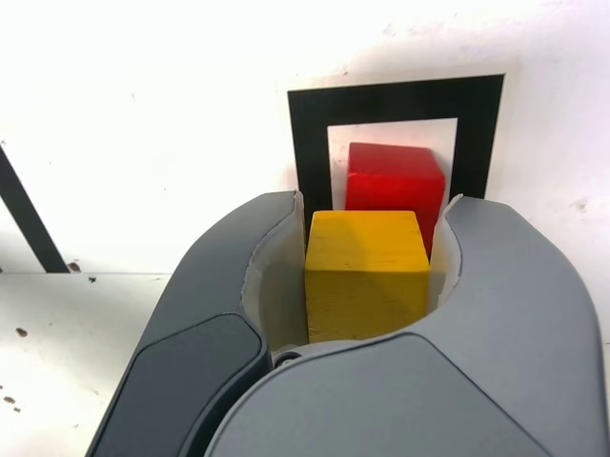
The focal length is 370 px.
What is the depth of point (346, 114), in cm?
18.0
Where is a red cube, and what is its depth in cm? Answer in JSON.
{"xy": [395, 184], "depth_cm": 15.3}
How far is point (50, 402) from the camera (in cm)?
35.6
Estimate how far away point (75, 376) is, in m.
0.328
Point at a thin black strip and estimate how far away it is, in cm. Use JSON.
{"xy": [24, 210], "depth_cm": 23.6}
